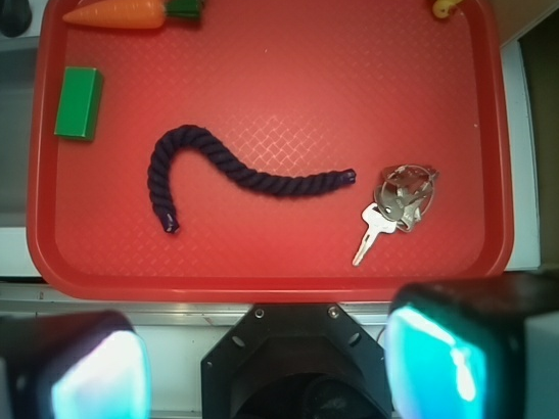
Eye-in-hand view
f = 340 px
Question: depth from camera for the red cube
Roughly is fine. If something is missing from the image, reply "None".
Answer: None

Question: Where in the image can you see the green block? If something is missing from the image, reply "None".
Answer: <79, 103>

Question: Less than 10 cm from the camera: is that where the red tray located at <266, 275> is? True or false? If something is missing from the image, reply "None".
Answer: False

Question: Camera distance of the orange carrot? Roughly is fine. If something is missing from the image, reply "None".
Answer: From the viewpoint of this photo, the orange carrot is 27 cm away.

